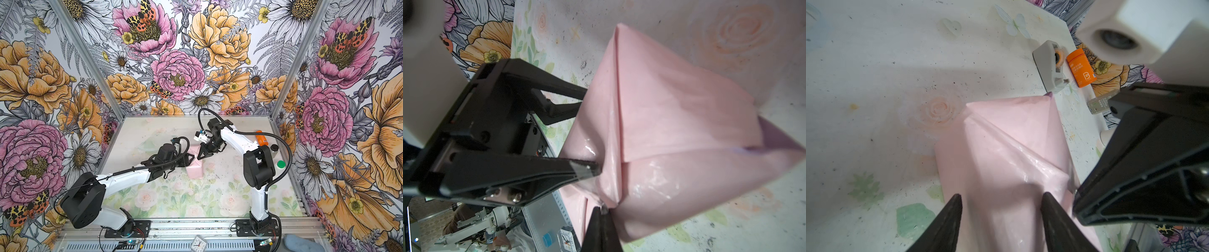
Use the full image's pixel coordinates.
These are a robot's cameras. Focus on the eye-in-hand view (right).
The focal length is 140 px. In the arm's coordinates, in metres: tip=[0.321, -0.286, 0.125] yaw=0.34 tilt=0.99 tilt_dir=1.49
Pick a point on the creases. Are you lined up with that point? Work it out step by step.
Creases: at (1002, 142)
Where the gripper would land, going straight down: (1001, 203)
Gap right in the image ≈ -0.011 m
Gap up in the image ≈ 0.034 m
Image right, in the arm's axes = (cos(yaw), sin(yaw)) = (cos(0.34), sin(0.34)) = (0.943, 0.333)
Image up, in the arm's axes = (-sin(yaw), cos(yaw)) = (-0.333, 0.943)
Move = gap right × image right + gap up × image up = -0.011 × (0.943, 0.333) + 0.034 × (-0.333, 0.943) = (-0.022, 0.028) m
New position = tip + move = (0.321, -0.286) + (-0.022, 0.028) = (0.299, -0.258) m
Distance to move = √((-0.022)² + 0.028²) = 0.036 m
Lined up (within 0.02 m)? 0.036 ≥ 0.02, so no
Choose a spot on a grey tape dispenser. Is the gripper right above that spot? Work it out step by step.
Grey tape dispenser: at (1048, 65)
Where the gripper would land, going straight down: (1001, 203)
Gap right in the image ≈ 0.189 m
Gap up in the image ≈ 0.266 m
Image right, in the arm's axes = (cos(yaw), sin(yaw)) = (cos(0.34), sin(0.34)) = (0.943, 0.333)
Image up, in the arm's axes = (-sin(yaw), cos(yaw)) = (-0.333, 0.943)
Move = gap right × image right + gap up × image up = 0.189 × (0.943, 0.333) + 0.266 × (-0.333, 0.943) = (0.090, 0.314) m
New position = tip + move = (0.321, -0.286) + (0.090, 0.314) = (0.411, 0.028) m
Distance to move = √(0.090² + 0.314²) = 0.327 m
Lined up (within 0.02 m)? 0.327 ≥ 0.02, so no
